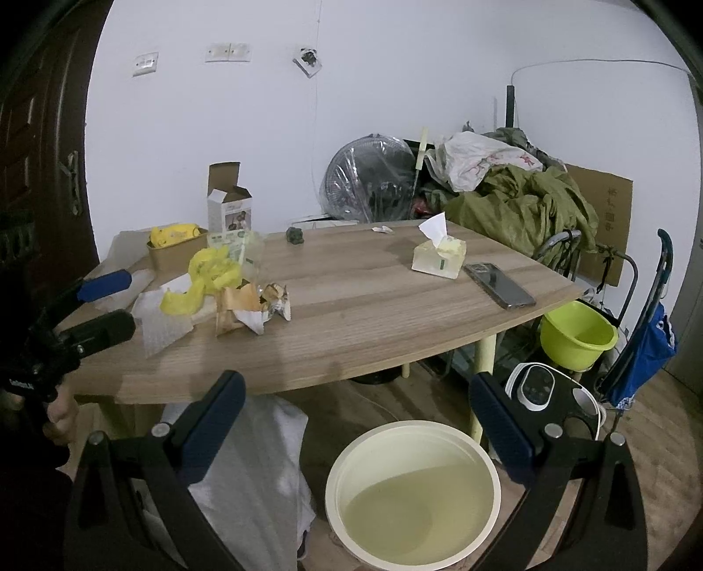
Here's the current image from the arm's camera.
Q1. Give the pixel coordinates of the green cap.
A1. There isn't a green cap in this view.

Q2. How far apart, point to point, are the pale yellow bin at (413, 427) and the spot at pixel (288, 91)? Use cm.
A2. Around 108.9 centimeters

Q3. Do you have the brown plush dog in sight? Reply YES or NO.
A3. NO

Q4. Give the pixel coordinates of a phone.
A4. (499, 286)

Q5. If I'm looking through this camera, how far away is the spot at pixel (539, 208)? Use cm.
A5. Around 69.9 centimeters

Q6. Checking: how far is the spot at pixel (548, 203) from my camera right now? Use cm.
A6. Around 68.1 centimeters

